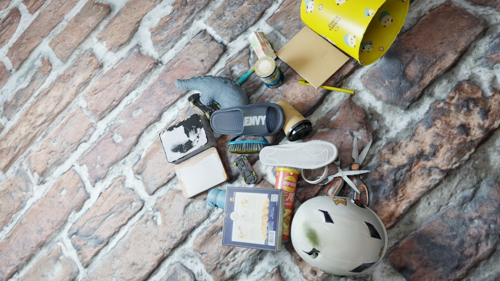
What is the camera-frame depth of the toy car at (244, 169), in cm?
120.8
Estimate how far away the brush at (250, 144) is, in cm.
121.6
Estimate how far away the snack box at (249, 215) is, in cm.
108.5
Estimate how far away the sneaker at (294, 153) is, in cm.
113.0
